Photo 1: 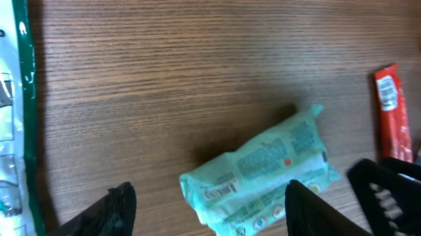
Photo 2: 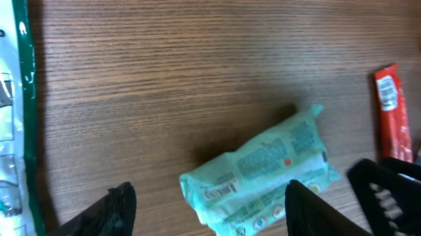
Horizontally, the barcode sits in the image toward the right.
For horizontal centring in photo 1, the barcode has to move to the left.
